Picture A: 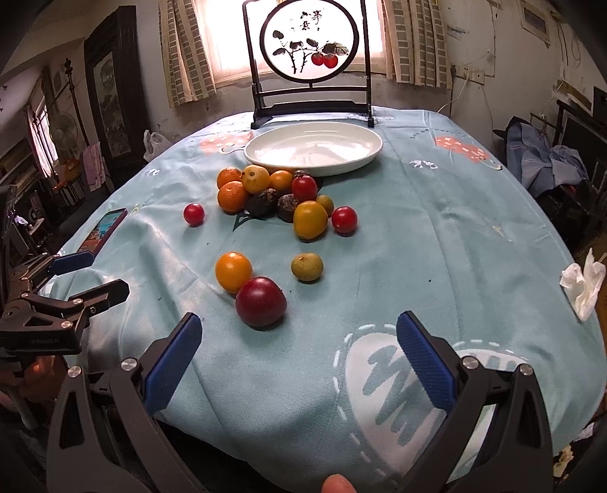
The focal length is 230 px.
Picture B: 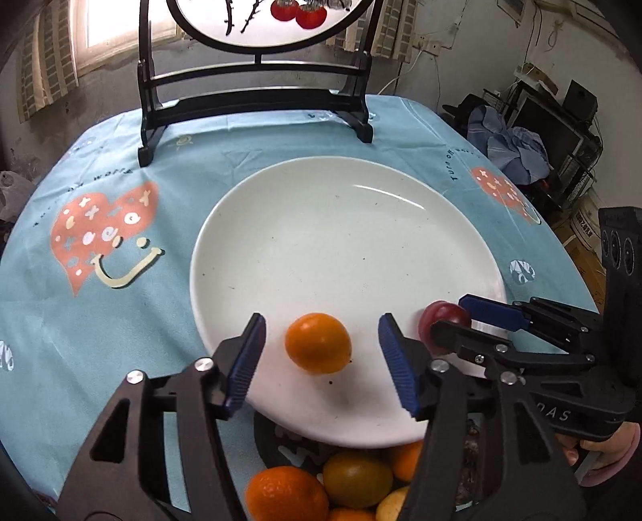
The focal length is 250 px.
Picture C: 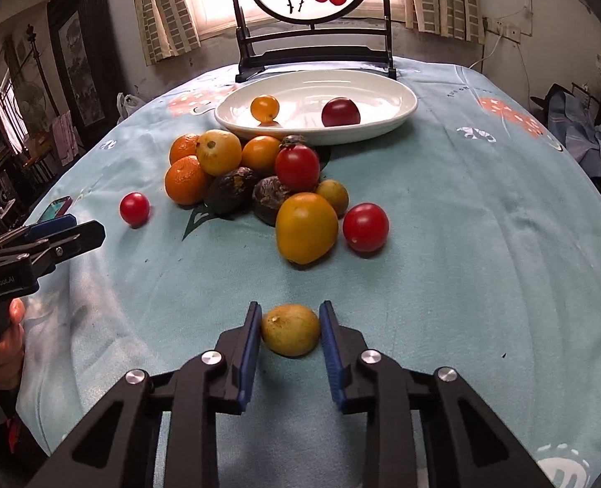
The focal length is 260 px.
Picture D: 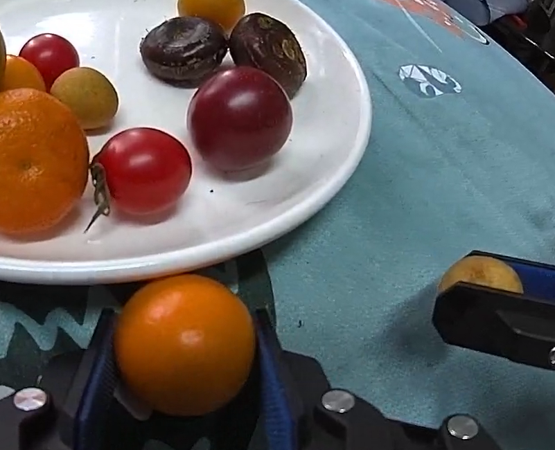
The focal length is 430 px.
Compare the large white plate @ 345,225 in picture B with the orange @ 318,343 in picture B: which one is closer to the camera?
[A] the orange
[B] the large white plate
A
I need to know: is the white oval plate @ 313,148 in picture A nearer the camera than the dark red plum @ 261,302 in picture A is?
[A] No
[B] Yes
A
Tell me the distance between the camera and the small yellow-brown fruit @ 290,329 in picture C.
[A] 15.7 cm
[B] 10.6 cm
B
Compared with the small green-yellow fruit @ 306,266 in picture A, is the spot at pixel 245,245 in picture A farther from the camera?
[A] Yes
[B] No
A
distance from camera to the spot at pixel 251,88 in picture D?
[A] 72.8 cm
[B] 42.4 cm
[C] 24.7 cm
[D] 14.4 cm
D
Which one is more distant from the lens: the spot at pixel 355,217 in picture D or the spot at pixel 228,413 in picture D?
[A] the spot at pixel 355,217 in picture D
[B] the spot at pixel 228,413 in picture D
A
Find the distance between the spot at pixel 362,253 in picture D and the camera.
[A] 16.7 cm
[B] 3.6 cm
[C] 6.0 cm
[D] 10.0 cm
A
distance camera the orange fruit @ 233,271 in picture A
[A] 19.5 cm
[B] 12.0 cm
A
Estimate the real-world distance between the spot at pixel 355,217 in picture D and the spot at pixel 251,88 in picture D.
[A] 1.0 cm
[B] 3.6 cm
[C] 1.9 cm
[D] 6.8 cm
D
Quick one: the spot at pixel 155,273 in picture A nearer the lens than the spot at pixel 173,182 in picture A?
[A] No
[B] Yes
B
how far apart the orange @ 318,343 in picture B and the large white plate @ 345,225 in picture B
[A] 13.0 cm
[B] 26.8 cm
A
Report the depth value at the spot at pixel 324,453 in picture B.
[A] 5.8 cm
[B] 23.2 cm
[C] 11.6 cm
C
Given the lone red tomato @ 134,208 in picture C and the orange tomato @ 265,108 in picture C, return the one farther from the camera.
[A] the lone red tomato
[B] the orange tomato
B
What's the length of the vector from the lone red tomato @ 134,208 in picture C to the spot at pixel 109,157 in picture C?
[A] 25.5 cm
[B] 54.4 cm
A
